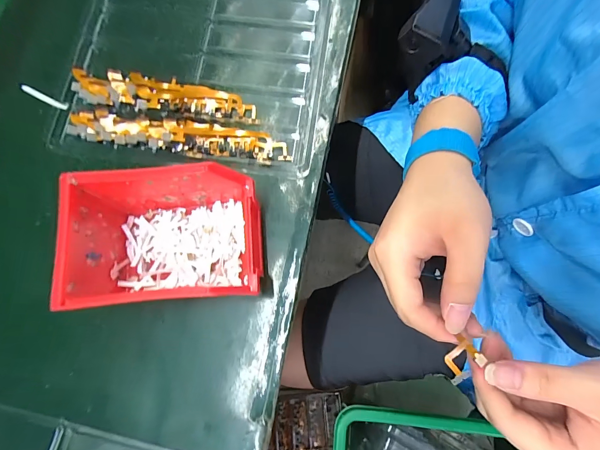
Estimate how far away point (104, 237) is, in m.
0.24
